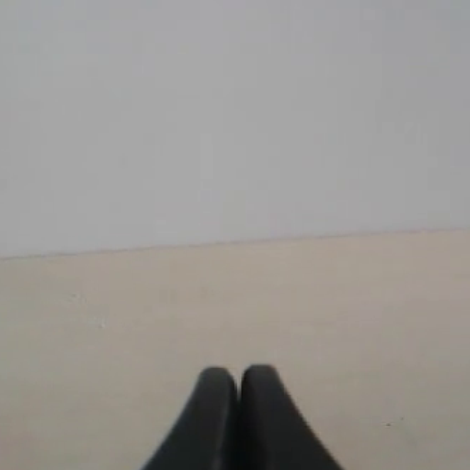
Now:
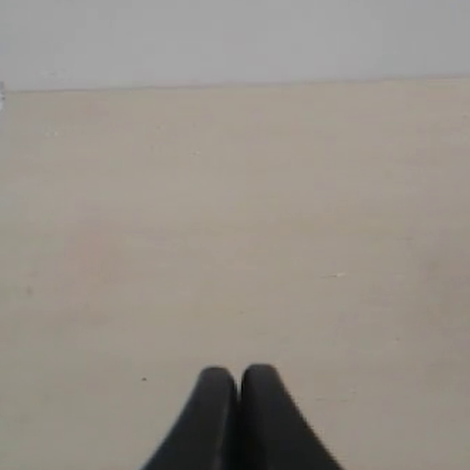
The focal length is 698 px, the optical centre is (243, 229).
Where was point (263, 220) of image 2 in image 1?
[174, 391]
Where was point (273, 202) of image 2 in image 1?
[183, 371]
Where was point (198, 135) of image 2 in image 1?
[112, 303]
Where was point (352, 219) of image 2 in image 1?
hidden
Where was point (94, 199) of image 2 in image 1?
[10, 377]
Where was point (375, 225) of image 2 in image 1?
hidden
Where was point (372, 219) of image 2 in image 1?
hidden
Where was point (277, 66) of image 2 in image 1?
[186, 231]
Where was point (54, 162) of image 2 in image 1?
out of view
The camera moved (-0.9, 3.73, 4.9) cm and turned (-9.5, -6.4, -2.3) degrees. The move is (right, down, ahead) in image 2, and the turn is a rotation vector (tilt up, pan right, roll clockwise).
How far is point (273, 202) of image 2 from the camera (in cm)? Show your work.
Same point in image 1: (183, 371)
Lens distortion: small
Without the rotation = (183, 371) rotated by (9.5, 6.4, 2.3) degrees = (258, 252)
Shift in y = 252 − 202 = 50 px
Pixels from centre = 252 − 229 = 23 px
Depth = (focal length × move down − pixels from centre × move ahead) / shift = (698 × 3.73 − 23 × 4.9) / 50 = (2603.54 − 112.7) / 50 = 2490.84 / 50 = 49.8 cm
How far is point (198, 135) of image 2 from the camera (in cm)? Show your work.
Same point in image 1: (112, 303)
Lens distortion: small
Without the rotation = (112, 303) rotated by (9.5, 6.4, 2.3) degrees = (191, 183)
Shift in y = 183 − 135 = 48 px
Pixels from centre = 183 − 229 = -46 px
Depth = (focal length × move down − pixels from centre × move ahead) / shift = (698 × 3.73 − (-46) × 4.9) / 48 = (2603.54 − (-225.4)) / 48 = 2828.94 / 48 = 58.9 cm
